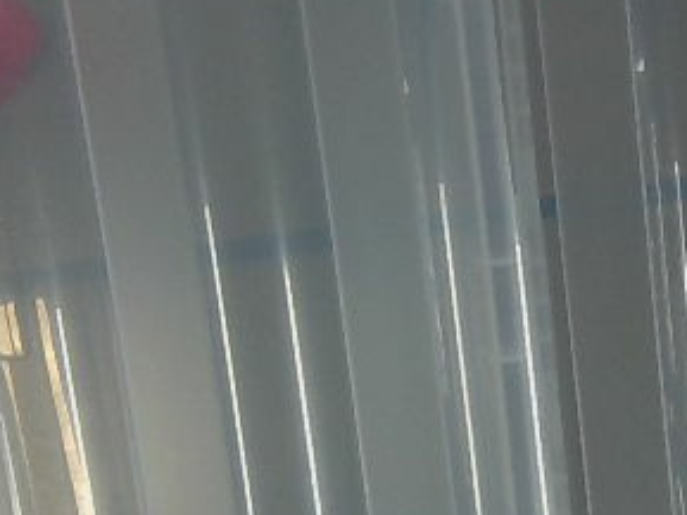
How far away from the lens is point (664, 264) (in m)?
0.47

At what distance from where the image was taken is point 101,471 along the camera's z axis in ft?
1.63

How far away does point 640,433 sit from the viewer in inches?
18.71

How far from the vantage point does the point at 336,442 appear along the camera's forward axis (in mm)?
486

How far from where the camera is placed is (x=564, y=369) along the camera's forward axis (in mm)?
476

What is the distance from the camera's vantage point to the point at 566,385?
1.562ft

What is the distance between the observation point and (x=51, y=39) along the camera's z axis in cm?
47.9

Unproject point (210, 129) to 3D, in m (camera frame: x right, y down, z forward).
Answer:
(-0.054, -0.053, 0.478)

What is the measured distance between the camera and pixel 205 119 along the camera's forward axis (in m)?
0.48

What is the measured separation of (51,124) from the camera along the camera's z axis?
1.586 ft
